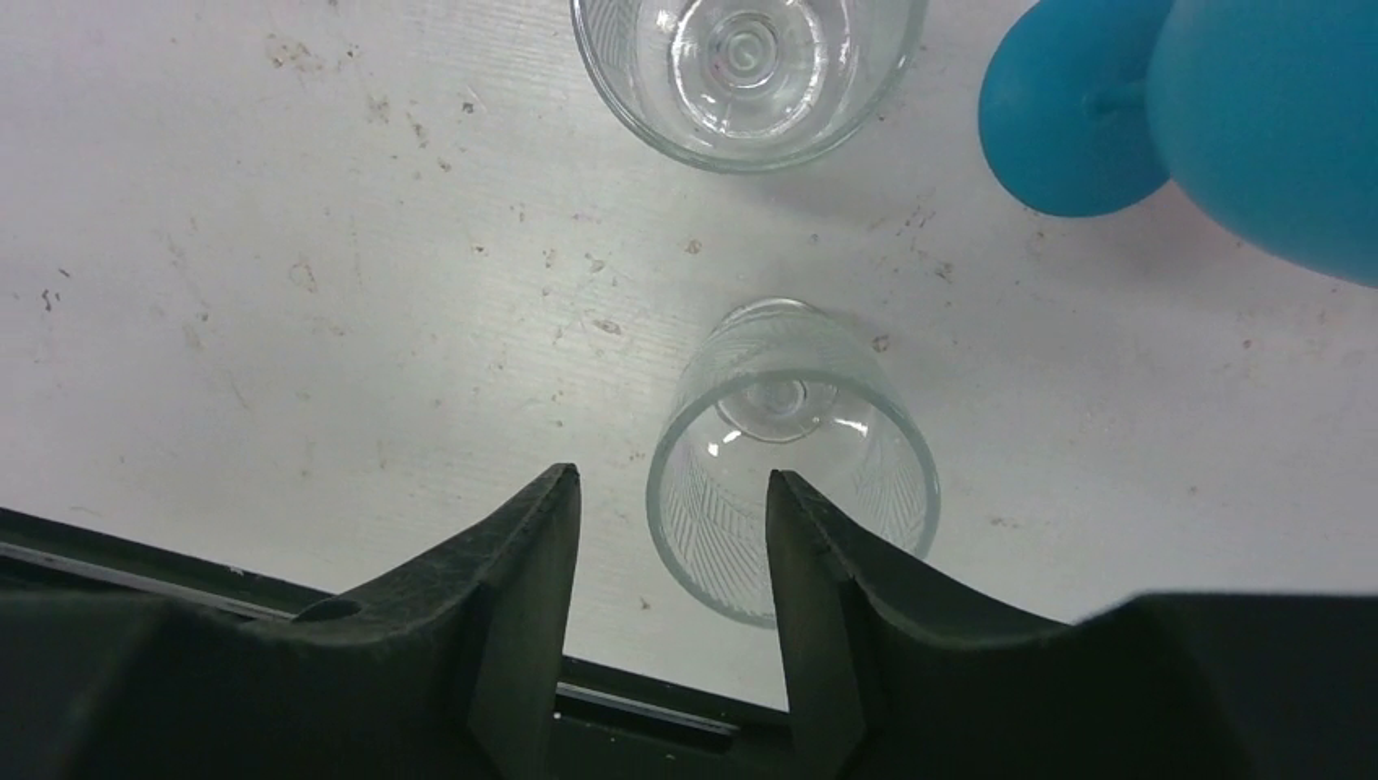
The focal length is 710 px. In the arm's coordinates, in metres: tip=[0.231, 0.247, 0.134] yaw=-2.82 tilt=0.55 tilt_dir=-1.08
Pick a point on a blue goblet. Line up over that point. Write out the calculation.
Blue goblet: pixel (1213, 93)
Where the gripper would land: (706, 335)
Gap right in the image ≈ 0.094 m
Gap up in the image ≈ 0.075 m
Image right, in the arm's axes = (cos(yaw), sin(yaw)) = (cos(-2.82), sin(-2.82)) = (-0.949, -0.316)
Image up, in the arm's axes = (-sin(yaw), cos(yaw)) = (0.316, -0.949)
Move = gap right * image right + gap up * image up = 0.094 * (-0.949, -0.316) + 0.075 * (0.316, -0.949) = (-0.066, -0.101) m
Goal = tip + move = (0.231, 0.247) + (-0.066, -0.101) = (0.165, 0.146) m
Distance to move = sqrt((-0.066)^2 + (-0.101)^2) = 0.121 m
Lined up before moving (within 0.02 m)? 0.121 >= 0.02, so no
